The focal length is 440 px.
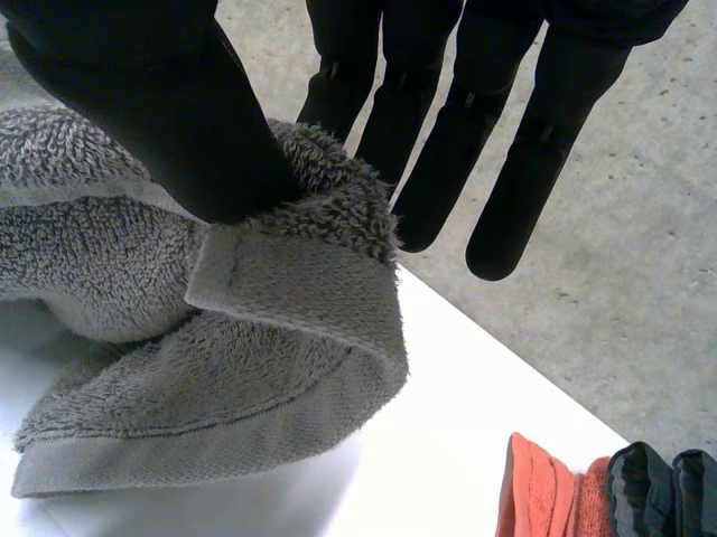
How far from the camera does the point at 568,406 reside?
1.839 ft

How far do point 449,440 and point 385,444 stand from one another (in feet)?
0.226

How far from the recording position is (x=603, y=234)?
21.65 inches

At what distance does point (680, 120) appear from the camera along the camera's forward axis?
1.628ft

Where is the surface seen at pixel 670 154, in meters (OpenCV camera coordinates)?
(0.366, -0.128, 0.506)

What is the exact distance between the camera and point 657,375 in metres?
0.558

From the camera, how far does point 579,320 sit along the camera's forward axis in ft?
1.899

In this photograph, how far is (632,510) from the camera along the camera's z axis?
28.8cm

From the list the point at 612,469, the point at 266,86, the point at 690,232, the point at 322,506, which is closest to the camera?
the point at 322,506

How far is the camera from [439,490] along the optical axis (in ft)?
0.990

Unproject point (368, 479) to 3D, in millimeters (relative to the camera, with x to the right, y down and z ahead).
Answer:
(9, 137, 280)

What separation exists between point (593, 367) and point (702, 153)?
11.33 inches

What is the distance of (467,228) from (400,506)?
1.355ft

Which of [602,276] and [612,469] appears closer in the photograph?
[612,469]

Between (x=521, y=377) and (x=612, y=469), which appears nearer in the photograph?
(x=612, y=469)

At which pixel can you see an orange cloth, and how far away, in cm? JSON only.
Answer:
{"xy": [538, 492], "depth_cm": 32.7}

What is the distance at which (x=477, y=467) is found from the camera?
343mm

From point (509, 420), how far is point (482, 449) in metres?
0.082
